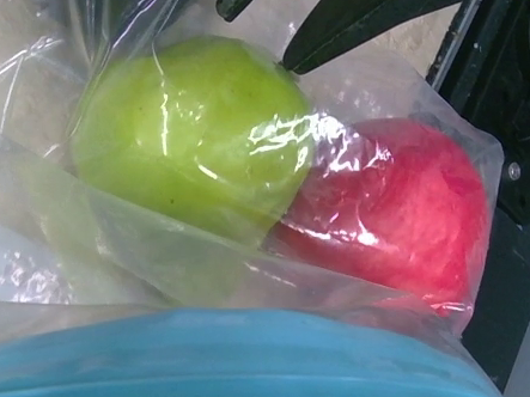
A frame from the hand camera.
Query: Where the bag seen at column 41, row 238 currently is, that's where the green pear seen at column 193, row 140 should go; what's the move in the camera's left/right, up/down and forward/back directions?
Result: Left by 5.4 centimeters, down by 2.5 centimeters, forward by 3.3 centimeters.
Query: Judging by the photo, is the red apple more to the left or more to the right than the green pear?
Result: Right.
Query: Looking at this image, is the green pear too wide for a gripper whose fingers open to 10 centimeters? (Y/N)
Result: N.
